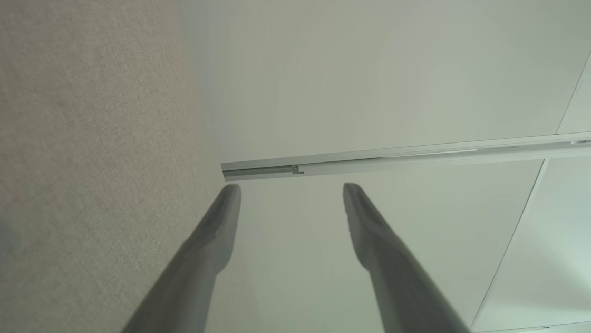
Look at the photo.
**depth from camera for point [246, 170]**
Maybe 31.7 in.

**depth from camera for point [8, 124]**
Maybe 4.6 in.

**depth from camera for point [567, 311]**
Maybe 47.1 in.

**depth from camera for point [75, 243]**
Maybe 5.7 in.

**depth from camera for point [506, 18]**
Maybe 23.0 in.

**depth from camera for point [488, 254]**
Maybe 38.7 in.

